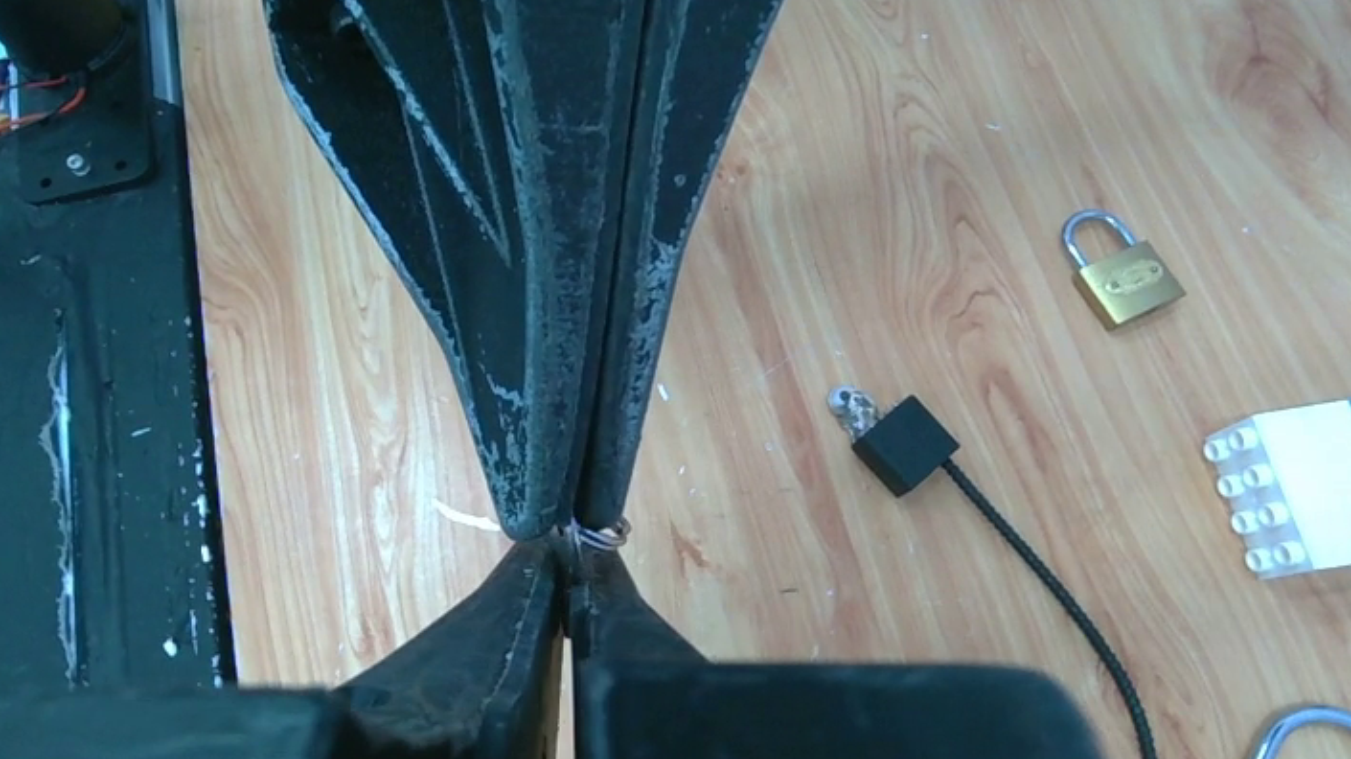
[request] Would a small pan to the right move the white toy brick seen at (x=1319, y=464) closer to the edge of the picture?
[reply] No
[request] Pushing the white toy brick seen at (x=1319, y=464) from its left side in the image, would it travel toward the middle or the edge of the photo?
[reply] The edge
[request] A crop window starts centred on the image; to bring it closer to the brass padlock seen at (x=1127, y=286), should it slide right or left?
[reply] Right
